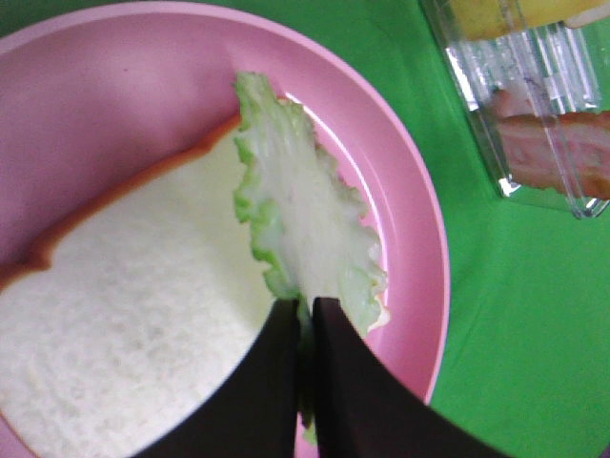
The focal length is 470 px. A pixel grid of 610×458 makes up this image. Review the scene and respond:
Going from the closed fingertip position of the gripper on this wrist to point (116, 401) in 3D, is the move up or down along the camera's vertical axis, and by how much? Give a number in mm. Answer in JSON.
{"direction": "down", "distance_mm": 27}

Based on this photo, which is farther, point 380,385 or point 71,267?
point 71,267

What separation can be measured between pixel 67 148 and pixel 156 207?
0.035 metres

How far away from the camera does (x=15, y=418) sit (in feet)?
0.441

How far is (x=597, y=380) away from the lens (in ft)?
1.115

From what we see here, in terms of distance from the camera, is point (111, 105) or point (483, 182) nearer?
point (111, 105)

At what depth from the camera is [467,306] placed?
0.867ft

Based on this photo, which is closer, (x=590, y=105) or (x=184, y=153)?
(x=184, y=153)

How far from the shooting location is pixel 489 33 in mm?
214

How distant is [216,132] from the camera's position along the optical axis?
6.48 inches

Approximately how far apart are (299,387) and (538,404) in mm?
266

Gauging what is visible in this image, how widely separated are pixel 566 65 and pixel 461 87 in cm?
9.9

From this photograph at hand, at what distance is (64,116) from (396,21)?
0.510 ft

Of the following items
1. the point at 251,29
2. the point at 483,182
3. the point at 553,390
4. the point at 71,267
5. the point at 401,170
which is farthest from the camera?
the point at 553,390

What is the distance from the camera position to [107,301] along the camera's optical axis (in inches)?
5.53

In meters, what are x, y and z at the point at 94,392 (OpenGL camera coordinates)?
(-0.062, -0.055, -0.141)

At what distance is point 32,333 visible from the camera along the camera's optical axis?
13.3 centimetres

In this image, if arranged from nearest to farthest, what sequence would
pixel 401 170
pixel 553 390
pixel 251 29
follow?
pixel 251 29, pixel 401 170, pixel 553 390

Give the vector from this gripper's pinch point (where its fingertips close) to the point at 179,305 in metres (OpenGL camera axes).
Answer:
(-0.039, 0.001, -0.030)

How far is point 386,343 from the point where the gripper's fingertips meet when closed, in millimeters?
107

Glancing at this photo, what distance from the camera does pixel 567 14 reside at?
0.596 feet

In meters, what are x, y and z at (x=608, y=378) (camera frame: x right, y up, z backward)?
(0.224, -0.125, -0.348)

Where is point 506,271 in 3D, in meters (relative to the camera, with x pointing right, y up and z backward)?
(0.120, -0.037, -0.281)

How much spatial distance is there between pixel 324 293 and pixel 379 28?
14.9 cm

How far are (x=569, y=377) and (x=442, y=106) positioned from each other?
0.695ft

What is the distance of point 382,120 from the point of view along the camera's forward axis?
18.8 cm

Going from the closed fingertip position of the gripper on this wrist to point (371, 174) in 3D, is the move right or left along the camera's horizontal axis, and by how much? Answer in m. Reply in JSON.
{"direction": "right", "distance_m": 0.030}
